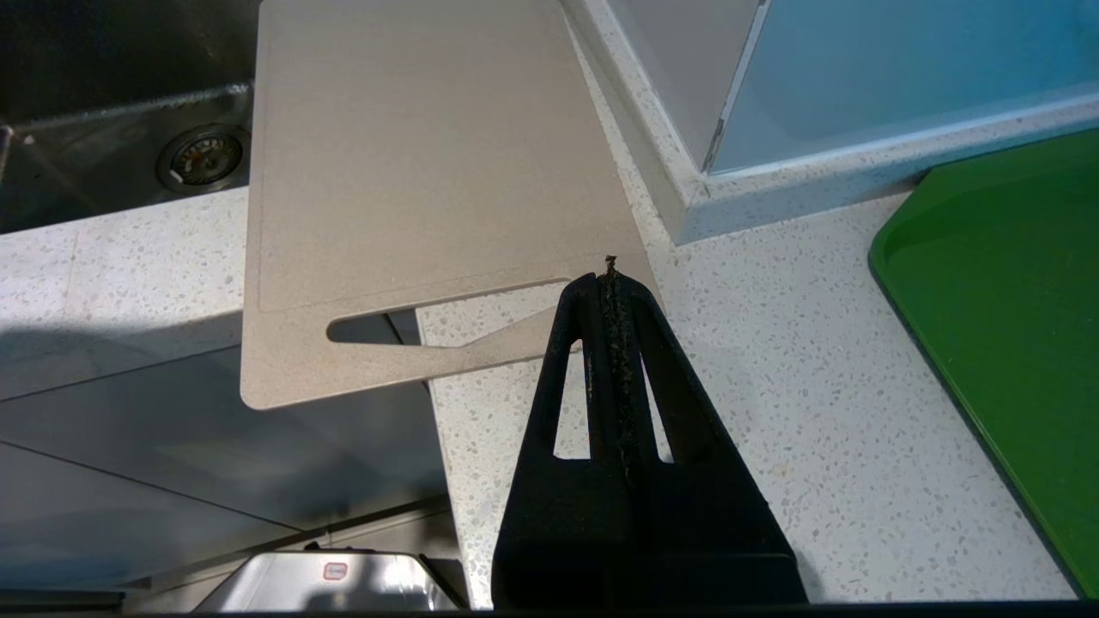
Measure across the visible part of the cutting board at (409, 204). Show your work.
Real size ≈ 24.9 cm
Edge pixels: (249, 204), (628, 204)
Size in the image = 628 − 249 = 379 px
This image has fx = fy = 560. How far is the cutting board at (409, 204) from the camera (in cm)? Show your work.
Distance from the camera = focal length × real size ÷ size in the image = 560 × 24.9 ÷ 379 = 36.8 cm
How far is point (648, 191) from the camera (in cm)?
36.3
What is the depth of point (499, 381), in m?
0.312
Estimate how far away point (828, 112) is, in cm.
29.6
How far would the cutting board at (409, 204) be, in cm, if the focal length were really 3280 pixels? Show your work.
Distance from the camera = focal length × real size ÷ size in the image = 3280 × 24.9 ÷ 379 = 215.5 cm
